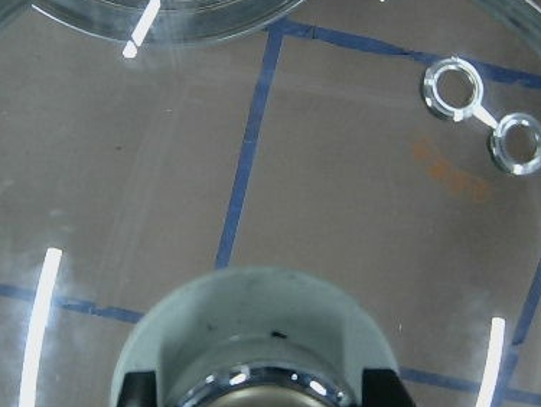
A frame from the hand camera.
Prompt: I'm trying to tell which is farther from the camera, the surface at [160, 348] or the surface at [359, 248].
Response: The surface at [359, 248], it's more distant.

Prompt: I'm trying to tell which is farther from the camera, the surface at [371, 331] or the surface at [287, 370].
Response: The surface at [371, 331], it's more distant.

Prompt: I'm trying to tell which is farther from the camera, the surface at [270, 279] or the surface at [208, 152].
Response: The surface at [208, 152], it's more distant.

